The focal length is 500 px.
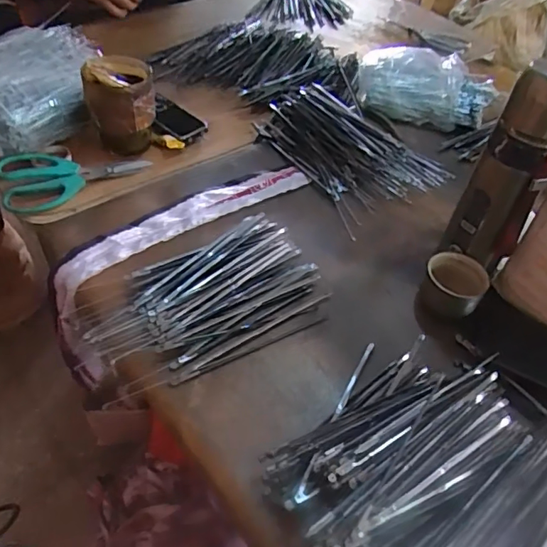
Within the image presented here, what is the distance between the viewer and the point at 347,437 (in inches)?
16.36

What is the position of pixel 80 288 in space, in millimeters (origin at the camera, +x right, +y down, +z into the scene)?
(-203, 16, 529)

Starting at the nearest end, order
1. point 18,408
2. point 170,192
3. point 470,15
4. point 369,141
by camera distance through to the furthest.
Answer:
point 170,192
point 369,141
point 18,408
point 470,15

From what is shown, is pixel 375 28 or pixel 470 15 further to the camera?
pixel 470 15

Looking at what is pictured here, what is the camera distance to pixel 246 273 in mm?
553

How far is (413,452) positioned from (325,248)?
267 mm

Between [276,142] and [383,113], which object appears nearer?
[276,142]

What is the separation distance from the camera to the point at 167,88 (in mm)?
844

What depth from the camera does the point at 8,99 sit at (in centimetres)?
64.0

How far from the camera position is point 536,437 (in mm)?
433

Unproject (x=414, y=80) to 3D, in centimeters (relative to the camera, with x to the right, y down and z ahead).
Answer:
(22.9, -31.4, 81.6)

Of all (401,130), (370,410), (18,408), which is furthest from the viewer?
(18,408)

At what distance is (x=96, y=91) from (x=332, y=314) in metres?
0.41

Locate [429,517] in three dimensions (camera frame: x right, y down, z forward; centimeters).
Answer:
(11.5, 18.0, 37.1)

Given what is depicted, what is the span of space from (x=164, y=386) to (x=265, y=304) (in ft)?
0.45

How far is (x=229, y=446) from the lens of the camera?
1.419 ft

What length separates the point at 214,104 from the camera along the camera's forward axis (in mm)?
820

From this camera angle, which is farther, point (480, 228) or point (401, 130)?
point (401, 130)

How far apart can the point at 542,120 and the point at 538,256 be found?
136mm

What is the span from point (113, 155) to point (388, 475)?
21.36 inches

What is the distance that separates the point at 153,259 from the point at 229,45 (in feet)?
1.77

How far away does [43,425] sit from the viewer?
3.482ft

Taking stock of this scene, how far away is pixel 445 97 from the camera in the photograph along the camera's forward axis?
78.9cm
